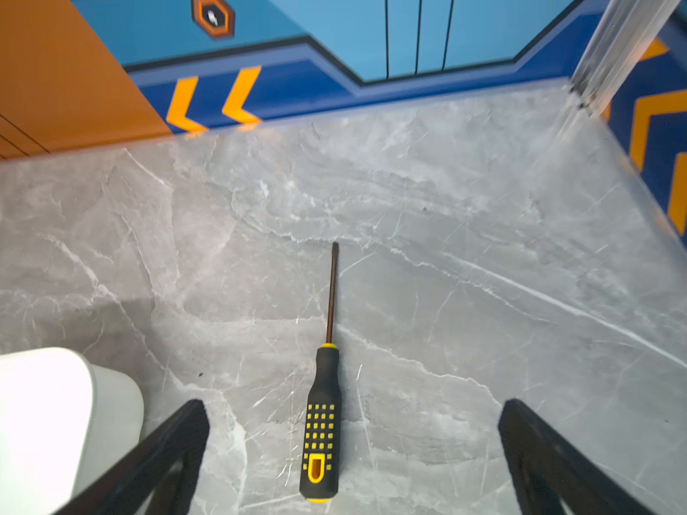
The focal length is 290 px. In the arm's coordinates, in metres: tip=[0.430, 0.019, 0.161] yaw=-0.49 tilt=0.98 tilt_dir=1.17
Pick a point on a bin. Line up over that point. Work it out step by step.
Bin: at (115, 401)
Spot straight below the gripper: (380, 419)
Offset right in the image ≈ -0.190 m
Offset up in the image ≈ 0.011 m
Image right, in the arm's axes = (cos(yaw), sin(yaw)) = (cos(-0.49), sin(-0.49)) = (0.882, -0.471)
Image up, in the arm's axes = (-sin(yaw), cos(yaw)) = (0.471, 0.882)
Move = offset right × image right + offset up × image up = -0.190 × (0.882, -0.471) + 0.011 × (0.471, 0.882) = (-0.162, 0.099) m
New position = tip + move = (0.430, 0.019) + (-0.162, 0.099) = (0.268, 0.118) m
Distance to move = √((-0.162)² + 0.099²) = 0.190 m
Lined up to begin with (within 0.02 m)? 0.190 ≥ 0.02, so no
